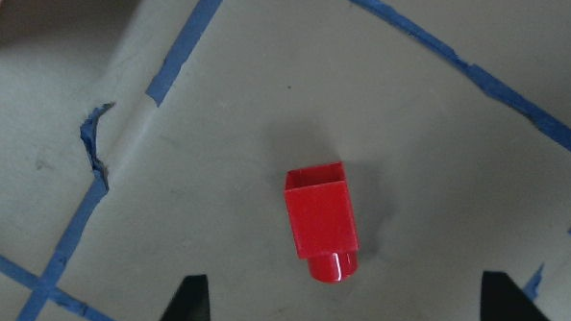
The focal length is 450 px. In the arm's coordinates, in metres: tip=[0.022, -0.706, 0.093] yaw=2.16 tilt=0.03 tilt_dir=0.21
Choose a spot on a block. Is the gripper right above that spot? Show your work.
Block: at (321, 220)
Going straight down, the gripper lands at: (335, 224)
Error right in the image ≈ -0.007 m
Error up in the image ≈ 0.002 m
Image right, in the arm's axes = (cos(yaw), sin(yaw)) = (cos(2.16), sin(2.16)) = (-0.556, 0.831)
Image up, in the arm's axes = (-sin(yaw), cos(yaw)) = (-0.831, -0.556)
Move = error right * image right + error up * image up = -0.007 * (-0.556, 0.831) + 0.002 * (-0.831, -0.556) = (0.002, -0.007) m
New position = tip + move = (0.022, -0.706) + (0.002, -0.007) = (0.024, -0.713) m
Distance to move = sqrt(0.002^2 + (-0.007)^2) = 0.007 m
Lined up (within 0.02 m)? 0.007 < 0.02, so yes
